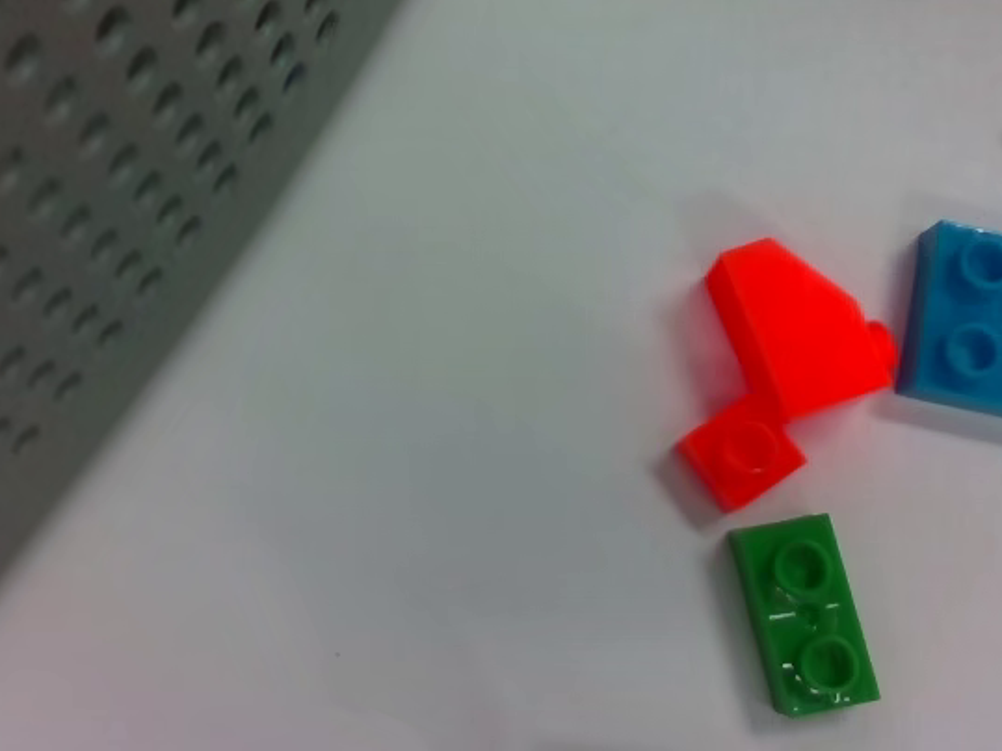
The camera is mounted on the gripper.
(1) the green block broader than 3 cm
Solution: No.
